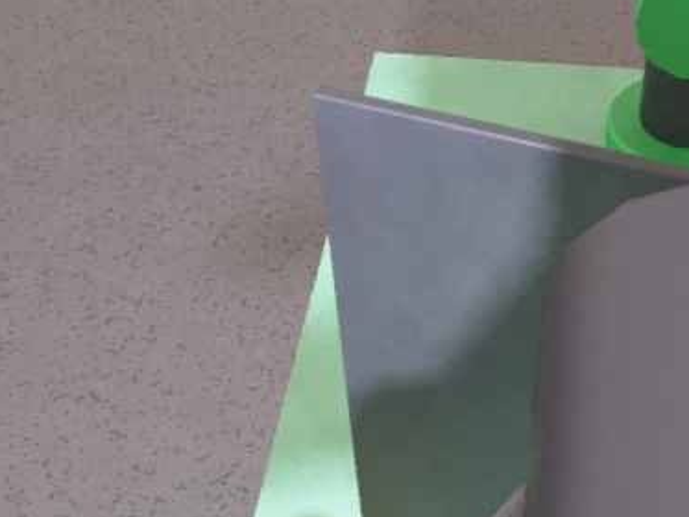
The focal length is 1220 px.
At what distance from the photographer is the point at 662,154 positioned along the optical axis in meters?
1.08

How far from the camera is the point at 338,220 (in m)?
0.56

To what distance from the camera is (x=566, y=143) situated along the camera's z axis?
0.48 m

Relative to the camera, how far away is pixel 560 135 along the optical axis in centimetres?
115.7

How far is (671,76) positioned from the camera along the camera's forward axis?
3.390 feet

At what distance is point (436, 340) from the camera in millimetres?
591

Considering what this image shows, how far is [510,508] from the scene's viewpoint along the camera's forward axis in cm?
30.2

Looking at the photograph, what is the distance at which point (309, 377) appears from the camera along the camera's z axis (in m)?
0.98
